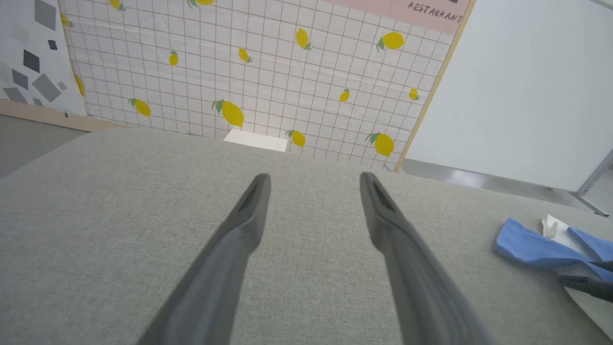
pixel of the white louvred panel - can't see any white louvred panel
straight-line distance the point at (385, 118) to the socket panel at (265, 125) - not in this picture
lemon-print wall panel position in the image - (268, 72)
